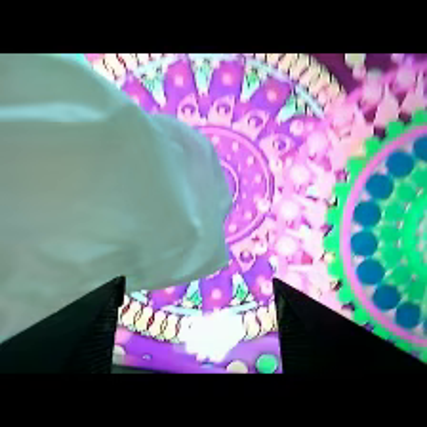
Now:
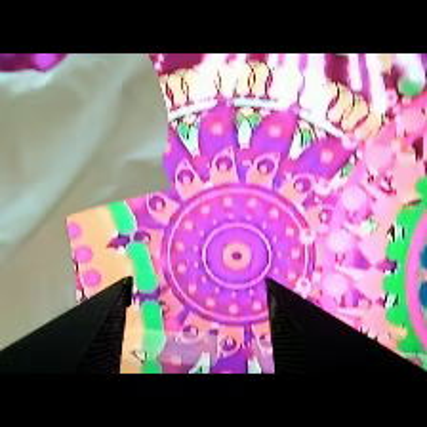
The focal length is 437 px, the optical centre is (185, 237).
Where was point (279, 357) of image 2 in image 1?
on the gripper
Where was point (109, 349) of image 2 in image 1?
on the gripper
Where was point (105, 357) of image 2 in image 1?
on the gripper
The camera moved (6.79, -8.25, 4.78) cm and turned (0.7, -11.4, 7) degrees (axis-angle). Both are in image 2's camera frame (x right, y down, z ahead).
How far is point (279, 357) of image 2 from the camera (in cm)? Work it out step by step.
Same point in image 1: it moves with the camera, so can't triangulate
Depth by eye ≈ 14.8 cm
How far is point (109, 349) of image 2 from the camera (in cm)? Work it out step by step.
Same point in image 1: it moves with the camera, so can't triangulate
Depth by eye ≈ 13.9 cm
